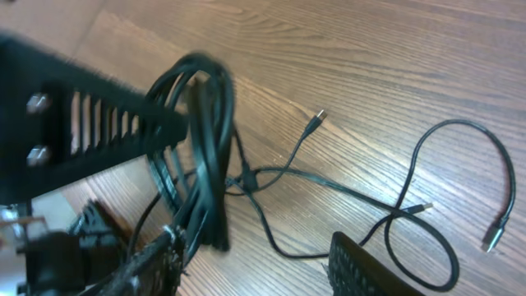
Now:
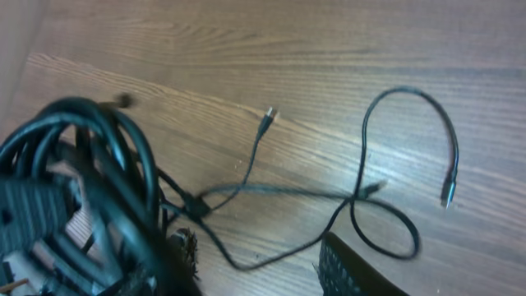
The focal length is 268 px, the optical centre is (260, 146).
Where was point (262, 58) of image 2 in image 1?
[324, 61]
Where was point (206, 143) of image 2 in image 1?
[250, 131]
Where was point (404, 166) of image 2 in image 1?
[449, 199]
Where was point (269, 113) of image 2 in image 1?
[318, 115]
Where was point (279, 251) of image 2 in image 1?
[300, 251]
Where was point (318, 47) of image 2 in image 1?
[384, 61]
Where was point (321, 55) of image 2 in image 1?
[386, 70]
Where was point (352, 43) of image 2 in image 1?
[420, 65]
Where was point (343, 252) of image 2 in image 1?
on the gripper
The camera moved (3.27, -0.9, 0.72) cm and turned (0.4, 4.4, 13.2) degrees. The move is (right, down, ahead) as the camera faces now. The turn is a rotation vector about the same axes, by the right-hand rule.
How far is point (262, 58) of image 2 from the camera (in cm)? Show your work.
Match in image 1: (324, 61)
Lens distortion: small
Corrected for the turn = (324, 61) rotated by (-0.4, -4.4, -13.2) degrees = (282, 54)
Disparity in x = 282 - 262 = 20 px
Pixels from centre = 282 - 260 = 22 px
Depth = (focal length * move right - pixels from centre * move ahead) / disparity = (268 * 3.27 - 22 * 0.72) / 20 = (876.36 - 15.84) / 20 = 860.52 / 20 = 43.0 cm
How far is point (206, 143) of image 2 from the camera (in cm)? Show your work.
Match in image 1: (250, 131)
Lens distortion: small
Corrected for the turn = (250, 131) rotated by (-0.4, -4.4, -13.2) degrees = (227, 138)
Disparity in x = 227 - 206 = 21 px
Pixels from centre = 227 - 260 = -33 px
Depth = (focal length * move right - pixels from centre * move ahead) / disparity = (268 * 3.27 - (-33) * 0.72) / 21 = (876.36 - (-23.76)) / 21 = 900.12 / 21 = 42.9 cm
